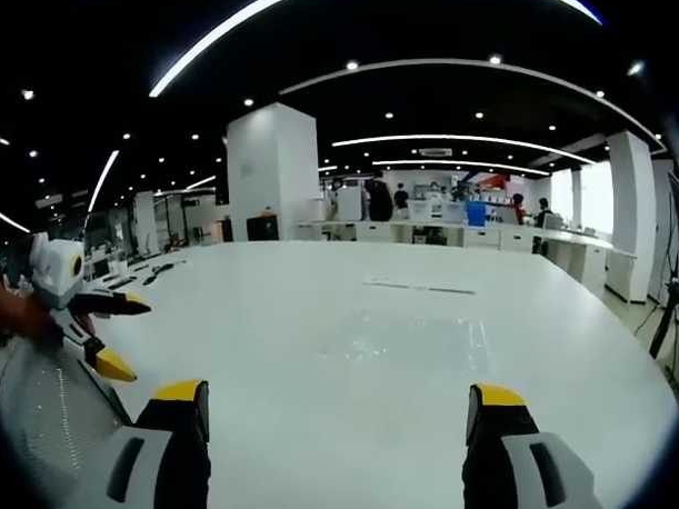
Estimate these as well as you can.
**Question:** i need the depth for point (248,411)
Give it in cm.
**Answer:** 20.7 cm

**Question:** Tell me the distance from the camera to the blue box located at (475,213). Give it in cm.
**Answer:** 218.4 cm

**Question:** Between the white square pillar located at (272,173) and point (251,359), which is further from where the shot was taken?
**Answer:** the white square pillar located at (272,173)

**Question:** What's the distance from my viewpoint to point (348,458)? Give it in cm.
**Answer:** 15.2 cm

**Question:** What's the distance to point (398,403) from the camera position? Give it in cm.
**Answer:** 21.8 cm

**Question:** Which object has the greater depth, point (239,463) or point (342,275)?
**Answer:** point (342,275)

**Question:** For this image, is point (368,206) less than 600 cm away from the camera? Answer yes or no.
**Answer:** yes

